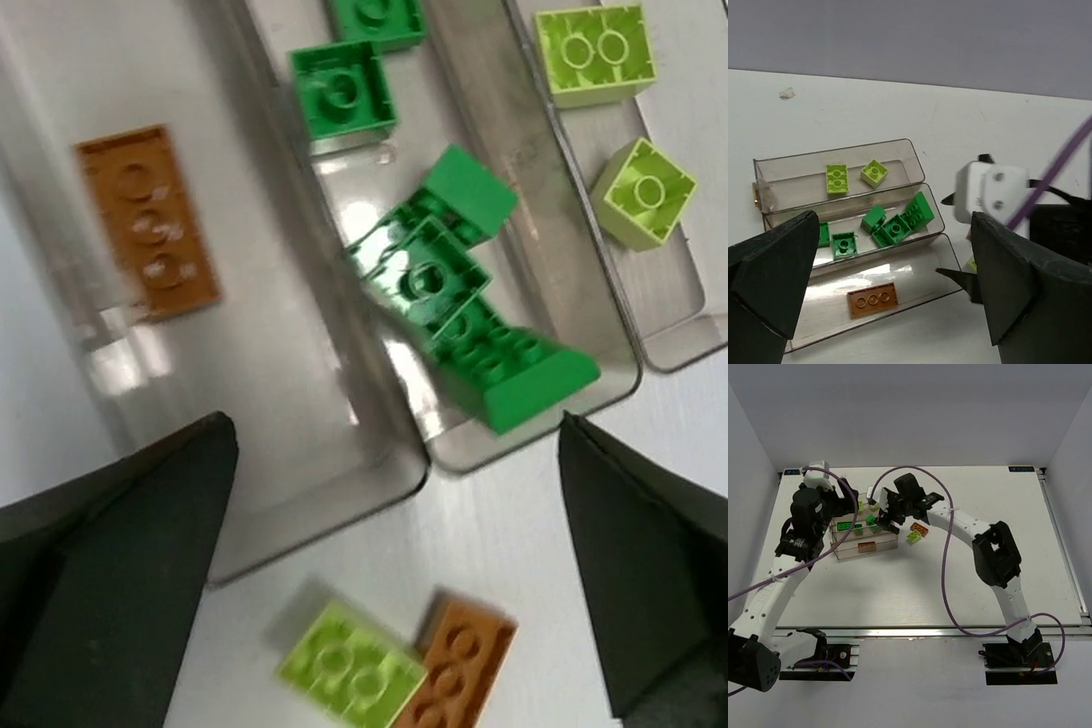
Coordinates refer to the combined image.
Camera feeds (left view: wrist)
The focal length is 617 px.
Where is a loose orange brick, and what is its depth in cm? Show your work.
Position in the image: (460, 660)
Endpoints: (424, 661), (490, 687)
Size in the image = sqrt((490 - 424)^2 + (687 - 661)^2) = 71 px
True size ≈ 2.9 cm
Distance from the camera = focal length * true size / size in the image = 617 * 2.9 / 71 = 25.2 cm
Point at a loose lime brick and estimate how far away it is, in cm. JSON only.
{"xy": [339, 663], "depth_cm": 22.3}
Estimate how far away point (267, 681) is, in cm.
23.7
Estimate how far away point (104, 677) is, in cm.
8.9
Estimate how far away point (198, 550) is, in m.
0.13
